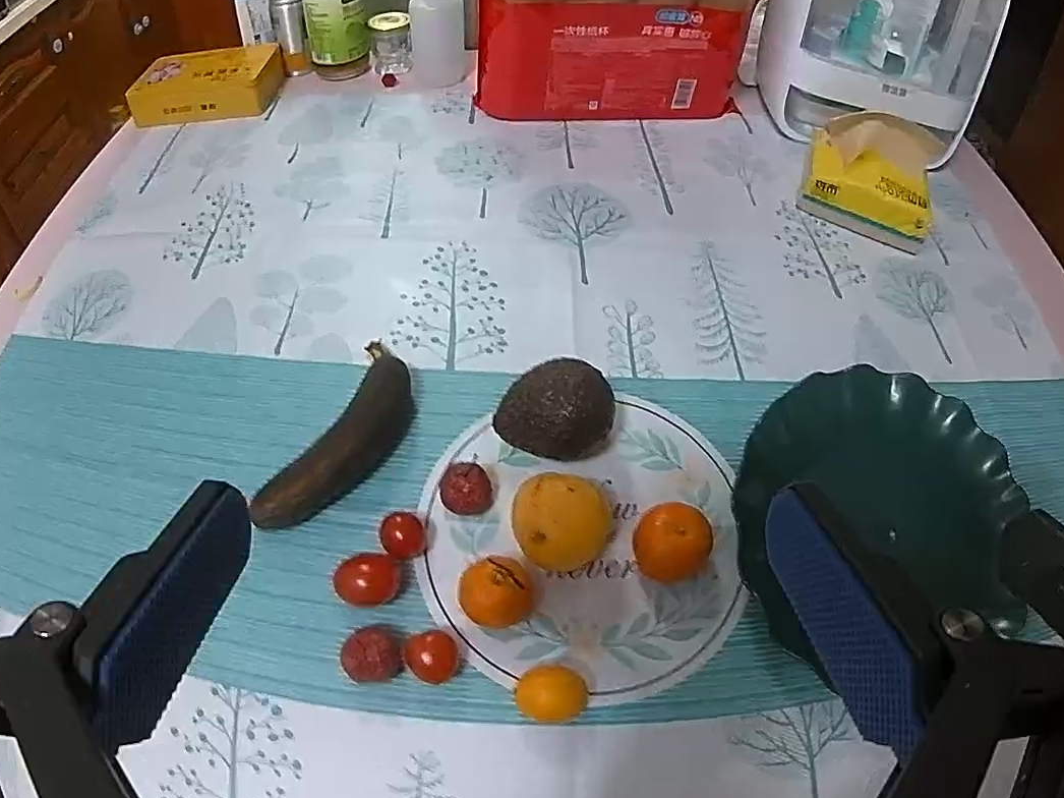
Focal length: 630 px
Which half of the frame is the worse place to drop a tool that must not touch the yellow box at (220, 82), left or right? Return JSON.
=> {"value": "left"}
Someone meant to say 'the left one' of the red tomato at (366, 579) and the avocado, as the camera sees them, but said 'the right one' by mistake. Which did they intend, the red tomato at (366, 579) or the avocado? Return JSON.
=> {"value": "the red tomato"}
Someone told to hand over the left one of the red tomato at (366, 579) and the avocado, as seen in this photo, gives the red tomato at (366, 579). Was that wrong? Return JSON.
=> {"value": "no"}
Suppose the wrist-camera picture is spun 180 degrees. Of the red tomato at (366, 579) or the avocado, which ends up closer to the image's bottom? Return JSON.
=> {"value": "the avocado"}
